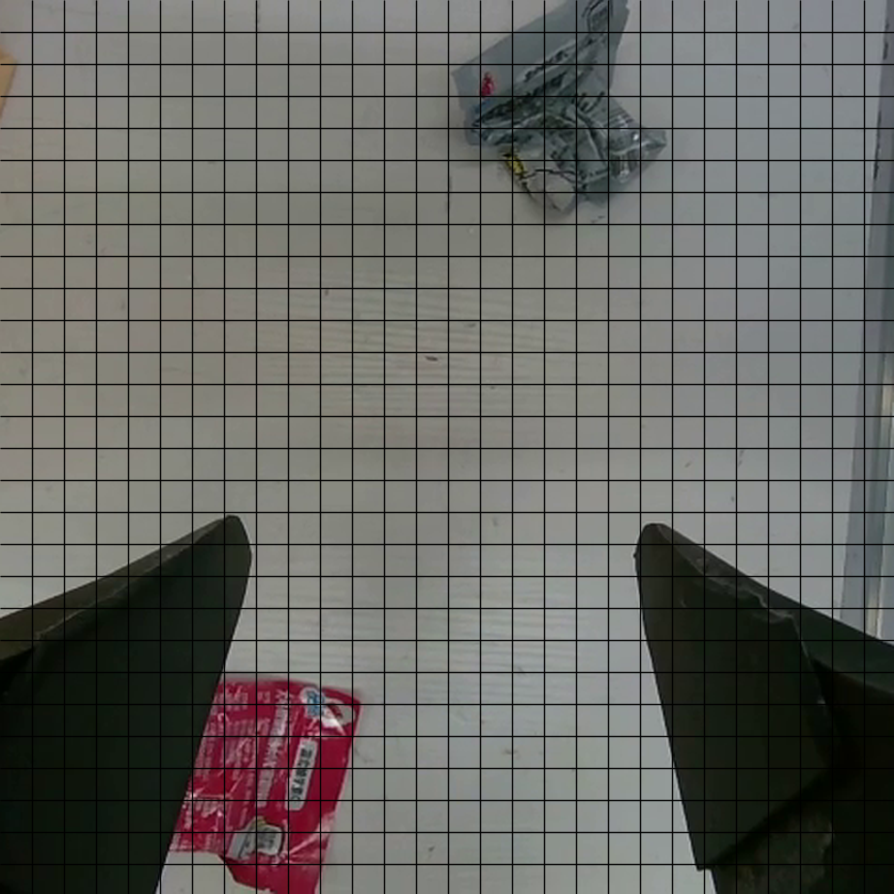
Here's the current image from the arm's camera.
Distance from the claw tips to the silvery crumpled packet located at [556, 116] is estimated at 8.2 inches.
